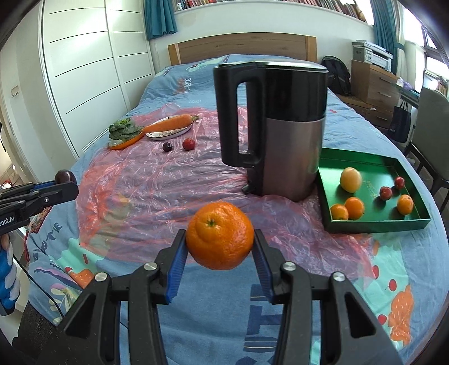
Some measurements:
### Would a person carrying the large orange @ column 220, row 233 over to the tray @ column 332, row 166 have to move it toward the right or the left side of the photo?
Right.

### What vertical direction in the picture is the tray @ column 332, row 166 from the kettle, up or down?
Down.

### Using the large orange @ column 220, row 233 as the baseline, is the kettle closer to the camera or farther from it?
Farther.

